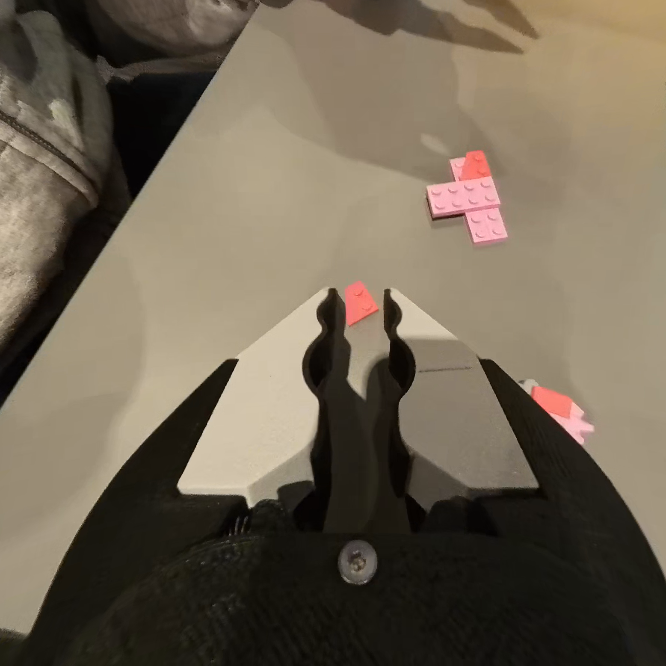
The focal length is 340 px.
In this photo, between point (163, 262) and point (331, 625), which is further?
point (163, 262)

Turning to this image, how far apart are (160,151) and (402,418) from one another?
0.314 meters

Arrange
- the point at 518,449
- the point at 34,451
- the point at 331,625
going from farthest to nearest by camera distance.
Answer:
the point at 34,451 → the point at 518,449 → the point at 331,625

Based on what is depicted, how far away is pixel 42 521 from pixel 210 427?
0.379ft

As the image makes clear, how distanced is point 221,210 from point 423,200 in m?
0.100

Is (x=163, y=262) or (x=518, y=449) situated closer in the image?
(x=518, y=449)

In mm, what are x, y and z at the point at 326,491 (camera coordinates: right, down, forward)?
(-1, 60, 134)

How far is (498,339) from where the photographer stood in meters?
0.143

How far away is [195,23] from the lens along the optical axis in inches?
9.38

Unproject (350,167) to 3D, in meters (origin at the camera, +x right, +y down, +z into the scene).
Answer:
(0.010, -0.086, 0.175)

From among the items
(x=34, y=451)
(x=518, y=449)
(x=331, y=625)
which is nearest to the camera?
(x=331, y=625)

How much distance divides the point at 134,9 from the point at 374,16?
16.6cm

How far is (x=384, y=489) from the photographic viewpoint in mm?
132

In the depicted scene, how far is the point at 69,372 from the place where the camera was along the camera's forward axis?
0.522 feet

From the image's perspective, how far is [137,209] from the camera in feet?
0.590

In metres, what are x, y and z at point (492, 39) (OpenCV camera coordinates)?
(0.096, -0.174, 0.191)

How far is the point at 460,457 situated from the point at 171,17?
12.78 inches

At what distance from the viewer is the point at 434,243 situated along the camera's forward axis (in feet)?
0.521

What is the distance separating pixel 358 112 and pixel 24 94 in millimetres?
168

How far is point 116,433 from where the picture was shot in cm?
14.9

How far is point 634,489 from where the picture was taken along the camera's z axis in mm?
122

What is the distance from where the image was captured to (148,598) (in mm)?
50
